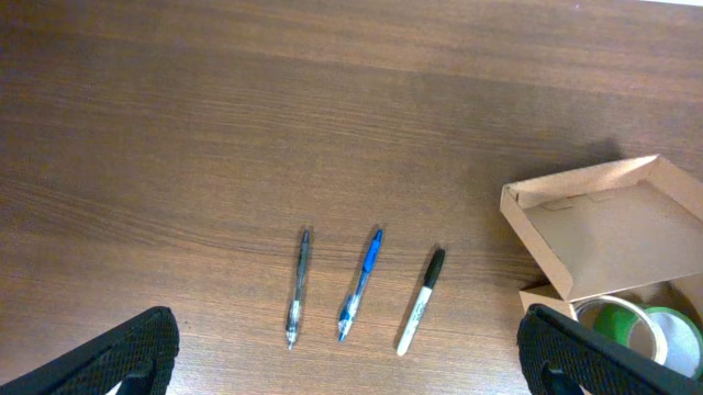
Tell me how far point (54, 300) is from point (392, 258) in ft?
1.388

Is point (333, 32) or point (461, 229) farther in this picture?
point (333, 32)

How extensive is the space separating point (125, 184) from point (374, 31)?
0.392 meters

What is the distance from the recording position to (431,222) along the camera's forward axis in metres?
0.457

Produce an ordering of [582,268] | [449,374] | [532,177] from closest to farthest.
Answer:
[582,268] < [449,374] < [532,177]

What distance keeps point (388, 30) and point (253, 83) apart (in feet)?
0.662

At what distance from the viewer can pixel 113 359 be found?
7.1cm

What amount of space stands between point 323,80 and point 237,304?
0.312 m

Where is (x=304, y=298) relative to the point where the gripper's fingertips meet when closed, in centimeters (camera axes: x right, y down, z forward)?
(-5.8, 9.1, 34.6)

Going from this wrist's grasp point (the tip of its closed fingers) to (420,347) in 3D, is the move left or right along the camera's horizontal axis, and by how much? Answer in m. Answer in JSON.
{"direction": "right", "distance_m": 0.083}

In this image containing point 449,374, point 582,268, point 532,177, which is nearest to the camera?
point 582,268

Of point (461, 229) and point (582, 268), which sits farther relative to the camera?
point (461, 229)

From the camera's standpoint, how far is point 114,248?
0.448m

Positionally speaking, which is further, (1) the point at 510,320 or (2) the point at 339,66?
(2) the point at 339,66

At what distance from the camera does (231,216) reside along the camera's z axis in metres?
0.455

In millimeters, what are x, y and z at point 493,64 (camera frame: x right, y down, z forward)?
(195, -186, 491)

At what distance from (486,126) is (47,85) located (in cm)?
59.7

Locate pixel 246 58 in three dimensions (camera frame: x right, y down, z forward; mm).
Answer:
(-146, -192, 489)

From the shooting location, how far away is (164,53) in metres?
0.489

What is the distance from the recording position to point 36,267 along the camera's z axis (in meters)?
0.443

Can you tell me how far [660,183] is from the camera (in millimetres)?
442

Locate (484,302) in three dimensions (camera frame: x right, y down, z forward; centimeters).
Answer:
(16.5, 13.0, 44.3)

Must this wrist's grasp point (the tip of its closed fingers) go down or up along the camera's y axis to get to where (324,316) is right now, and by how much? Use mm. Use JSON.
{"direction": "down", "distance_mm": 112}

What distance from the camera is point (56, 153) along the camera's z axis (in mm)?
466

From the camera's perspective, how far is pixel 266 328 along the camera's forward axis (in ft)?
1.428

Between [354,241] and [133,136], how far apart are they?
324 millimetres

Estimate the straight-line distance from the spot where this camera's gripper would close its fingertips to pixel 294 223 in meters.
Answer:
0.367
